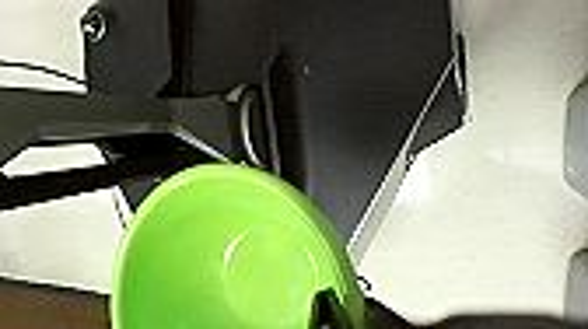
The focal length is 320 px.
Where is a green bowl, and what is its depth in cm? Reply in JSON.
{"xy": [236, 253], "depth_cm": 18.1}
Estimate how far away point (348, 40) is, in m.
0.403
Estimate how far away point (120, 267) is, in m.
0.160
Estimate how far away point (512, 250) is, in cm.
62.7
